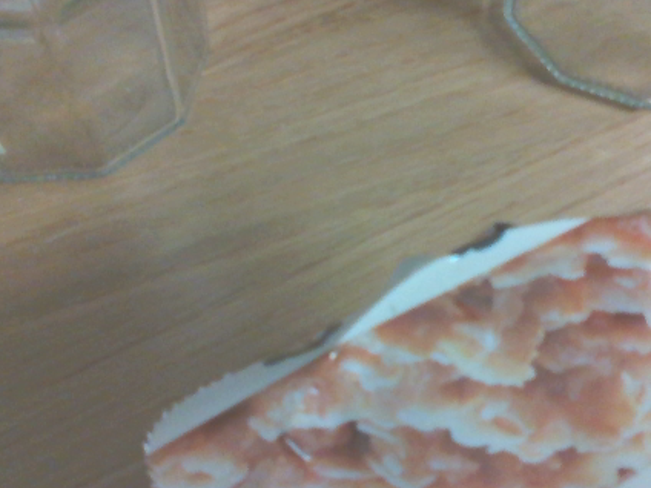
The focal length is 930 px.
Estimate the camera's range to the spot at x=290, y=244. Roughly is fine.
9 in
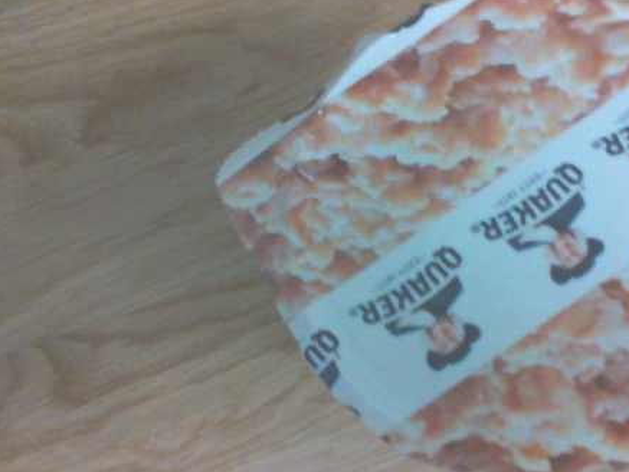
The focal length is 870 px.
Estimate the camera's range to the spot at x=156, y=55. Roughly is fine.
11 in
